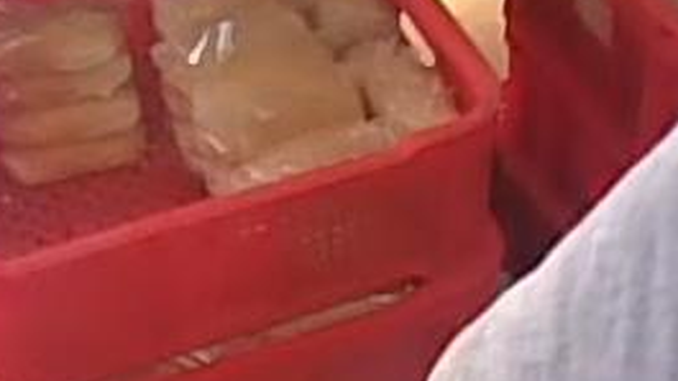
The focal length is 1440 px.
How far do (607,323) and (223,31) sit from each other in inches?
38.15

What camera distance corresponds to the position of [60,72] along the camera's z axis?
4.234 ft

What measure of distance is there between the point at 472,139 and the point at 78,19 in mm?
388

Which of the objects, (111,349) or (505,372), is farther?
(111,349)

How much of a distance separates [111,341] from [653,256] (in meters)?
0.913

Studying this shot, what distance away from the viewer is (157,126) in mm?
1349

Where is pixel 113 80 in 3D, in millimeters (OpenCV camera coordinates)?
(-206, -101, 1313)

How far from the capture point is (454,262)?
1211mm

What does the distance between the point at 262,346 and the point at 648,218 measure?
0.964m

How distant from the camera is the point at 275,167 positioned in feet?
3.666

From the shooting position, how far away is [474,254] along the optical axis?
1.214 metres

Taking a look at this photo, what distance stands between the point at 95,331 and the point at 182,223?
12.4cm

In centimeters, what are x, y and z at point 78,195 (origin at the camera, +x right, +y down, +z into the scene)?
(-24.4, 0.4, 133.3)

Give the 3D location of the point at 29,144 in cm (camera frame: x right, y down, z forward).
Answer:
(-28.5, -4.3, 131.1)

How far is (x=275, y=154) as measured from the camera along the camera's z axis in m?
1.125

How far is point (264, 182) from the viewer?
110.8cm

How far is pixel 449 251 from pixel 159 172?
1.040 feet

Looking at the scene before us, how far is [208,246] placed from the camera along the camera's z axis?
3.626 ft

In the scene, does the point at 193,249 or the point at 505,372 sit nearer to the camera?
the point at 505,372

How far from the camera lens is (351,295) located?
121.1 cm
